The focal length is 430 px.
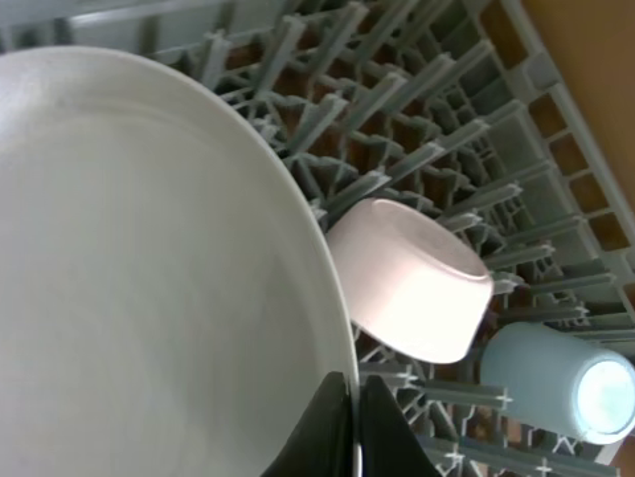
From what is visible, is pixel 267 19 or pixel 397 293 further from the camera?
pixel 267 19

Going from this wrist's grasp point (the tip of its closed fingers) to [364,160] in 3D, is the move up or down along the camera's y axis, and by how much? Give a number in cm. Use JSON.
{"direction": "up", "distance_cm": 10.1}

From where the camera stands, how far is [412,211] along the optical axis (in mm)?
295

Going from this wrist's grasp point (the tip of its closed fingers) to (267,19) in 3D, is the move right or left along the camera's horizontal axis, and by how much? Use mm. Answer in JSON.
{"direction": "left", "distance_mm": 43}

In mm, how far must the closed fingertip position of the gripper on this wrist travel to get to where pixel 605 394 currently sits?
241

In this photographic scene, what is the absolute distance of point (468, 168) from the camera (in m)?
0.423

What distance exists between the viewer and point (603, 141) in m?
0.364

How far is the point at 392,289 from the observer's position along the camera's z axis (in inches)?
9.05

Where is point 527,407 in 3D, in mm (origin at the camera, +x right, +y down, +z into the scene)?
(143, 115, 281)

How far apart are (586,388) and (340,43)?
0.294 meters

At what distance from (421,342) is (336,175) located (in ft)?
0.516

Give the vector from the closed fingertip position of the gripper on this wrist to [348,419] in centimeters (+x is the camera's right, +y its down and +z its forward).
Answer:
(-0.1, -0.1, -1.5)

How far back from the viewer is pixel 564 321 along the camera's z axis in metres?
0.419

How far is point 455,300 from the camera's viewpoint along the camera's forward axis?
23.4 centimetres

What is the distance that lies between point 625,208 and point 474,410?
0.224m

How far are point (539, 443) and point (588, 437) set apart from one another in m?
0.141

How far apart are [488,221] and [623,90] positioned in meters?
0.156

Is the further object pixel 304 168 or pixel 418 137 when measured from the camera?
pixel 418 137

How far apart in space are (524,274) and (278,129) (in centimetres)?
28.1

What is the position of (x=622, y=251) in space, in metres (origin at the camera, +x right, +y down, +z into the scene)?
(0.284, 0.012, 0.378)

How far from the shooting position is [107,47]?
0.903 feet

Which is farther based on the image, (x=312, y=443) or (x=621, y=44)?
(x=621, y=44)

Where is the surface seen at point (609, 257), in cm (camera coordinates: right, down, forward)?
(27.7, 1.8, 38.7)

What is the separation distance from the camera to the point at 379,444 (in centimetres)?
6.3

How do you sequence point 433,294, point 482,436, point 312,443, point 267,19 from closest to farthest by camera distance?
1. point 312,443
2. point 433,294
3. point 267,19
4. point 482,436

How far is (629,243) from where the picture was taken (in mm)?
371

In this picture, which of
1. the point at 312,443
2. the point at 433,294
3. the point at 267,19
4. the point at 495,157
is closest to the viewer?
the point at 312,443
